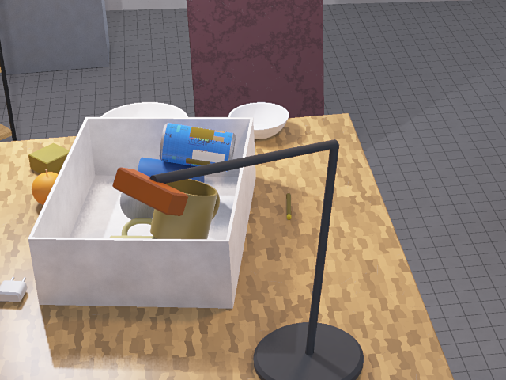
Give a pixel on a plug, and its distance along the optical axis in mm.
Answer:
(13, 290), 1749 mm

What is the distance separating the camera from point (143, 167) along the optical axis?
193.9cm

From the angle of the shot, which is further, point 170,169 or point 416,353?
point 170,169

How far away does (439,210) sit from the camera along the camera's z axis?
3349 millimetres

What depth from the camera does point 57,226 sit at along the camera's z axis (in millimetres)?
1830

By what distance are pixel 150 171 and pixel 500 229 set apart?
5.200 feet

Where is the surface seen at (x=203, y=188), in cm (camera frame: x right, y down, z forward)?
(-7.8, -0.2, 179.5)

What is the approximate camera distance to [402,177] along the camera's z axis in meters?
3.522

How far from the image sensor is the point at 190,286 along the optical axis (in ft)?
5.592

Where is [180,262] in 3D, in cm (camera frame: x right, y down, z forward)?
(-10.7, 10.7, 168.3)

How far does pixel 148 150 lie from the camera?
6.716 feet

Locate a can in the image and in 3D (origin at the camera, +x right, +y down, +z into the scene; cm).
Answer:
(195, 145), at (-9.6, -7.5, 190.7)

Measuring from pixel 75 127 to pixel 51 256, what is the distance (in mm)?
2261

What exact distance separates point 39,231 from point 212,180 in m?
0.412

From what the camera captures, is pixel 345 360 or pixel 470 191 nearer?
pixel 345 360

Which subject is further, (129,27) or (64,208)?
(129,27)

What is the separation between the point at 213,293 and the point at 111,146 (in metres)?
0.459

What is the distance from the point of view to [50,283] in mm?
1725

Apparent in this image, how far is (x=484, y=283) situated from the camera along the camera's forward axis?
9.905 ft
